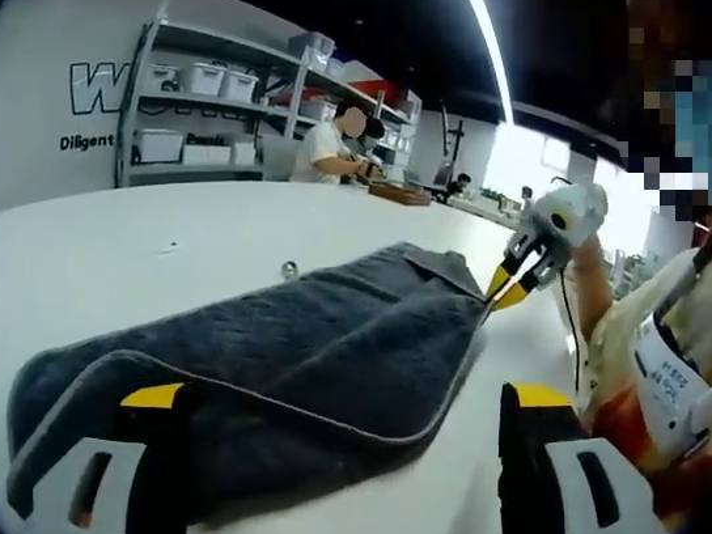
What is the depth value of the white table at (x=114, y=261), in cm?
approximately 27.4 centimeters
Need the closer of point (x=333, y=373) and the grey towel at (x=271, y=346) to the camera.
point (x=333, y=373)
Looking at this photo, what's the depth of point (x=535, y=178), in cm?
approximately 455.2 centimeters
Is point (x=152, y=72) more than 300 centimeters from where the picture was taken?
no
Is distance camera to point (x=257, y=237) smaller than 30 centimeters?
no
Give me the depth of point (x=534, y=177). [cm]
approximately 456.1 centimeters
